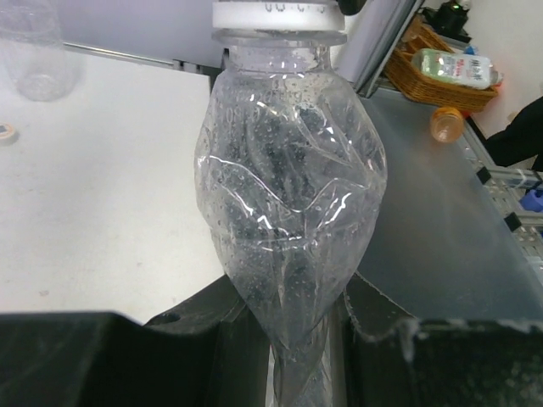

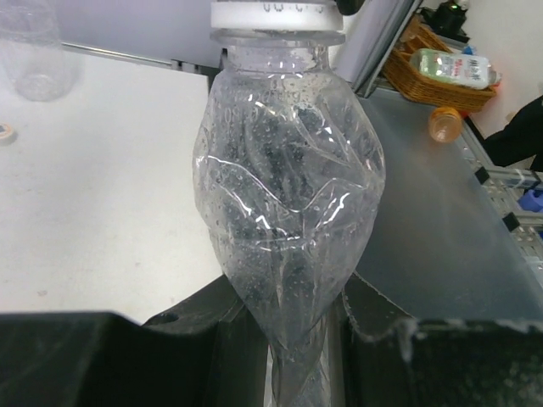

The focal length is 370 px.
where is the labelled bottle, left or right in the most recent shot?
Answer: Right.
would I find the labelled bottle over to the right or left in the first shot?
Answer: Right.
